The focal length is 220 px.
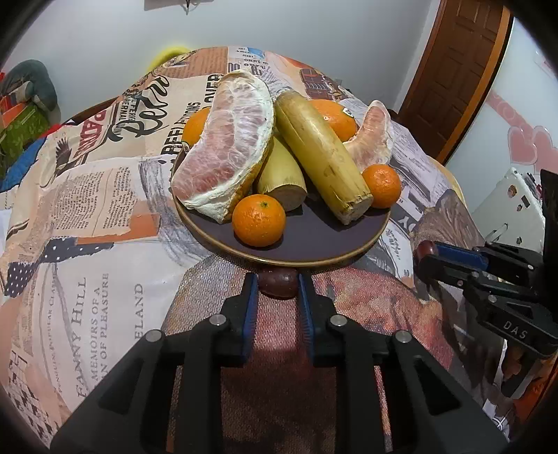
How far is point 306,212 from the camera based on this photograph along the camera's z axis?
16.8 centimetres

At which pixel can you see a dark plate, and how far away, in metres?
[314,244], 0.147 metres

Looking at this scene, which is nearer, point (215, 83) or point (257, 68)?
point (215, 83)

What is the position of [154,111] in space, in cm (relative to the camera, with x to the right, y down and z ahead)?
(-21.6, -19.6, 28.5)

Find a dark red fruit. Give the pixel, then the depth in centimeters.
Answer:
[279,290], 11.8 centimeters

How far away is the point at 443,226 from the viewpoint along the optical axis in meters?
0.19

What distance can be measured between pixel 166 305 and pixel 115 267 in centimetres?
4.7

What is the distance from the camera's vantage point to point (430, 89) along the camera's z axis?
1338mm

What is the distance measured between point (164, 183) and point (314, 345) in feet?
0.54

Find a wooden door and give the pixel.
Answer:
[453, 70]

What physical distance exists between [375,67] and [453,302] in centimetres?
208.1

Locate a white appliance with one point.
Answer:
[513, 203]

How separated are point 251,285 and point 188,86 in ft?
1.41

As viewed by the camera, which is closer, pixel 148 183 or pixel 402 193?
pixel 148 183

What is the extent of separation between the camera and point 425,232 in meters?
0.17

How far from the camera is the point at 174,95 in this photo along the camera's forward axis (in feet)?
1.07

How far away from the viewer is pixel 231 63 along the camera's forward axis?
1.345 feet

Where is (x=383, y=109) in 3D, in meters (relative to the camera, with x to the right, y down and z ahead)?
(0.108, -0.120, 0.180)

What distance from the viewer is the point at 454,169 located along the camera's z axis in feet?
3.16

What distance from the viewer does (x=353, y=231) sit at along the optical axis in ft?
0.51
